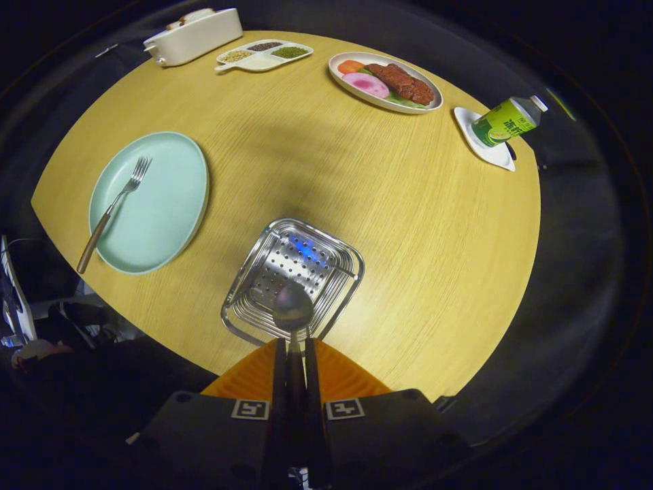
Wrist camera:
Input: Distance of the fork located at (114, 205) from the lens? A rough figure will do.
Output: 21cm.
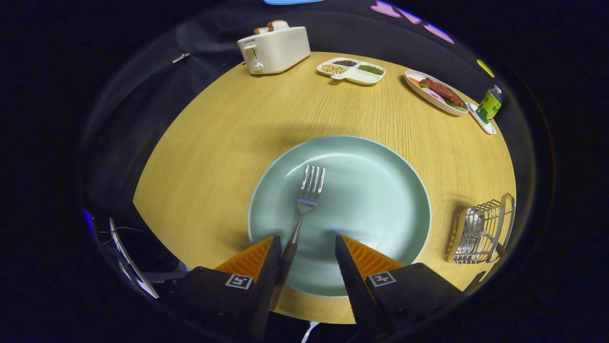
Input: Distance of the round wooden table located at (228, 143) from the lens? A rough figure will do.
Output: 24cm.
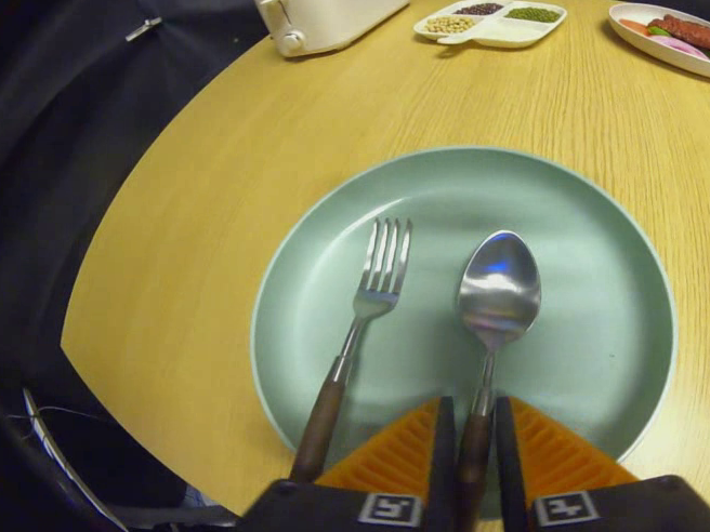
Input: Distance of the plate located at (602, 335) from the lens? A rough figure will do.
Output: 13cm.
